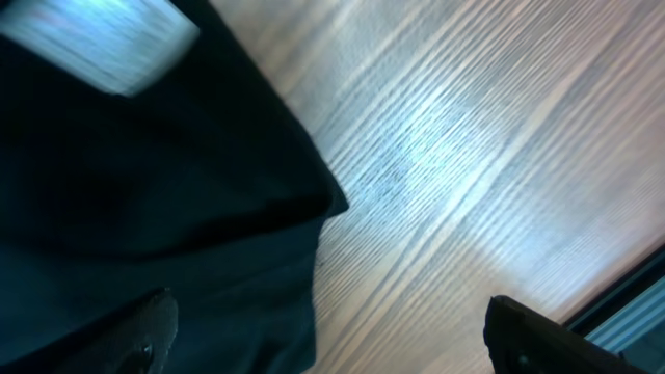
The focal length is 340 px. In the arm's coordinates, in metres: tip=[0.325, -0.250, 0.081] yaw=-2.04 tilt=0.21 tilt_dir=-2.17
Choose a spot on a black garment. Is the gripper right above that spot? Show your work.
Black garment: at (169, 188)
Spot straight below the gripper: (296, 178)
Error right in the image ~ -0.059 m
Error up in the image ~ 0.001 m
Image right, in the arm's axes = (cos(yaw), sin(yaw)) = (cos(-2.04), sin(-2.04)) = (-0.452, -0.892)
Image up, in the arm's axes = (-sin(yaw), cos(yaw)) = (0.892, -0.452)
Move = error right * image right + error up * image up = -0.059 * (-0.452, -0.892) + 0.001 * (0.892, -0.452) = (0.028, 0.052) m
Target = tip + move = (0.325, -0.250) + (0.028, 0.052) = (0.353, -0.198) m
Distance to move = sqrt(0.028**2 + 0.052**2) = 0.059 m
Lined up (within 0.02 m)? 0.059 >= 0.02, so no
